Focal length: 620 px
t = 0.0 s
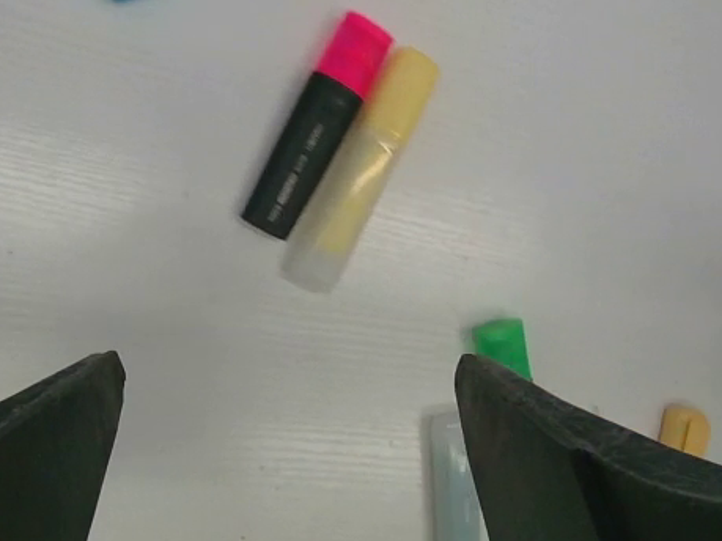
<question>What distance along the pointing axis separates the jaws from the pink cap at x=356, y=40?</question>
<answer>0.175 m</answer>
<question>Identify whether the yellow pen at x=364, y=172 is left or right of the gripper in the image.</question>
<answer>right</answer>
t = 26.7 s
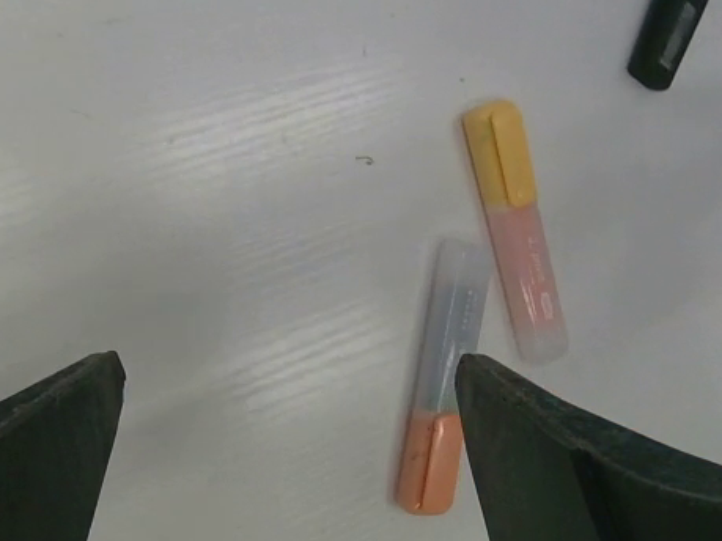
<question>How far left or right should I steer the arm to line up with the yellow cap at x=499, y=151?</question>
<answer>right: 0.083 m</answer>
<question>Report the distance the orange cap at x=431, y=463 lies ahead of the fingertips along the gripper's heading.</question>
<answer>0.026 m</answer>
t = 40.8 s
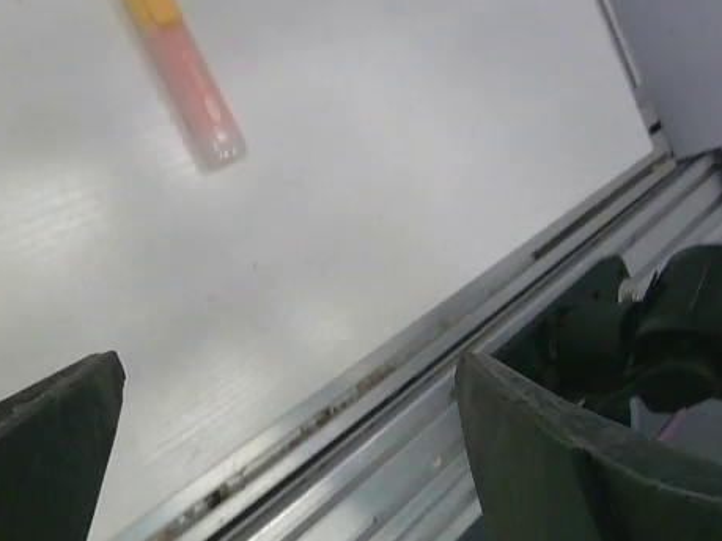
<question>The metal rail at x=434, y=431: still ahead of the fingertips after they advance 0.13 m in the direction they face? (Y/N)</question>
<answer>N</answer>
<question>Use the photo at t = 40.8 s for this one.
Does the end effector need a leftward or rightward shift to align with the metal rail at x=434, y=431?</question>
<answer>right</answer>
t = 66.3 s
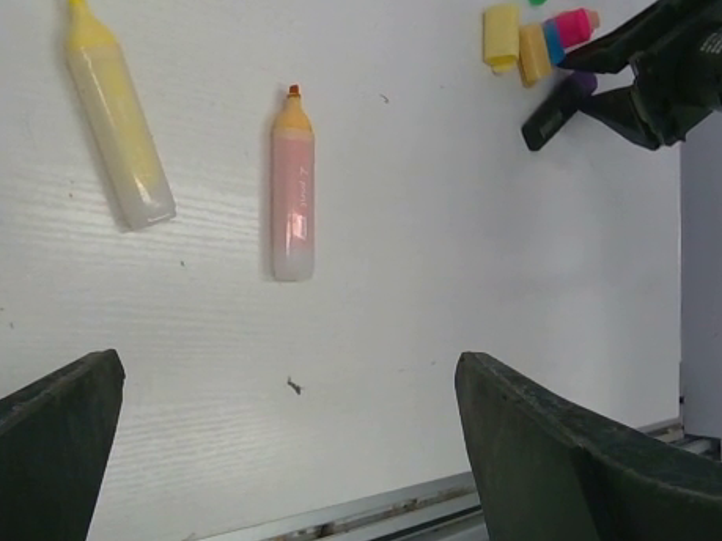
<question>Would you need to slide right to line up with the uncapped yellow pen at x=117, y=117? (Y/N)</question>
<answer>N</answer>
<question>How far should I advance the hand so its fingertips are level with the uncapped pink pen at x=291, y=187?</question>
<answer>0.164 m</answer>
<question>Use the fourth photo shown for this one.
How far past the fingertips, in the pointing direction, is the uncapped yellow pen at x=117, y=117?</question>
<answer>0.141 m</answer>
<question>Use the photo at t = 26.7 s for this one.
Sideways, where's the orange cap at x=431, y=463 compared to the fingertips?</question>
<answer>right: 0.055 m</answer>
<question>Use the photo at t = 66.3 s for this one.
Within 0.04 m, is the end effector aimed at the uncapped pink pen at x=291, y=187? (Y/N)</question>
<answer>N</answer>
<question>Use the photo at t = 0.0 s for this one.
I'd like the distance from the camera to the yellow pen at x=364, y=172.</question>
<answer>0.278 m</answer>
